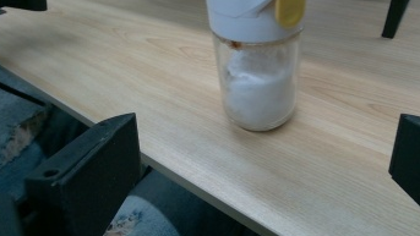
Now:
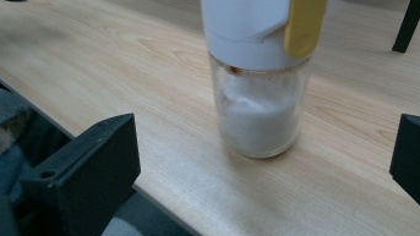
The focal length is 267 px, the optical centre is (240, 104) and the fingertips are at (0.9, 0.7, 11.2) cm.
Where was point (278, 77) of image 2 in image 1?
[273, 49]
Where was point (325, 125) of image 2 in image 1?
[320, 102]
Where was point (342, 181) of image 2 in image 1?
[336, 147]
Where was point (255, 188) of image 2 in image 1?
[258, 156]
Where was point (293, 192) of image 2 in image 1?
[292, 158]
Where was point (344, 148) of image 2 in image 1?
[338, 120]
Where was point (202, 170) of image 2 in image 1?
[210, 144]
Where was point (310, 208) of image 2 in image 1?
[308, 169]
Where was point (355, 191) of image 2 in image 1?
[349, 154]
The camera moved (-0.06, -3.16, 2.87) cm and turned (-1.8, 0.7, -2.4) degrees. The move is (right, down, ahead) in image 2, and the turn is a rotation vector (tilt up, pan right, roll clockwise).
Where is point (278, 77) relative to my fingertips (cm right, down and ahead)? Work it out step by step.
In image 1: (273, 49)
Lens distortion: small
Corrected for the turn = (273, 49) rotated by (1.8, -0.7, 2.4) degrees = (272, 42)
Shift in y = 42 − 77 = -35 px
Pixels from centre = 42 − 104 = -62 px
Depth = (focal length × move down − pixels from centre × move ahead) / shift = (267 × (-3.16) − (-62) × 2.87) / (-35) = (-843.72 − (-177.94)) / (-35) = -665.78 / (-35) = 19.0 cm
Right of the camera = (x − centre x) × depth / focal length = (278 − 240) × 19.0 / 267 = 2.7 cm
Down from the camera = (y − centre y) × depth / focal length = (77 − 104) × 19.0 / 267 = -1.9 cm
Offset = (right, down, depth) − fingertips = (2.7, -1.9, 19.0) − (0.9, 0.7, 11.2) = (1.8, -2.6, 7.8) cm
If I closed now, would that point be between the fingertips? no
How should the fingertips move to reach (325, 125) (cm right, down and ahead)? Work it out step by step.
In image 1: (320, 102)
Lens distortion: small
Corrected for the turn = (320, 102) rotated by (1.8, -0.7, 2.4) degrees = (317, 97)
Shift in y = 97 − 125 = -28 px
Pixels from centre = 97 − 104 = -7 px
Depth = (focal length × move down − pixels from centre × move ahead) / shift = (267 × (-3.16) − (-7) × 2.87) / (-28) = (-843.72 − (-20.09)) / (-28) = -823.63 / (-28) = 29.4 cm
Right of the camera = (x − centre x) × depth / focal length = (325 − 240) × 29.4 / 267 = 9.4 cm
Down from the camera = (y − centre y) × depth / focal length = (125 − 104) × 29.4 / 267 = 2.3 cm
Offset = (right, down, depth) − fingertips = (9.4, 2.3, 29.4) − (0.9, 0.7, 11.2) = (8.5, 1.6, 18.2) cm
If I closed now, would that point be between the fingertips? no
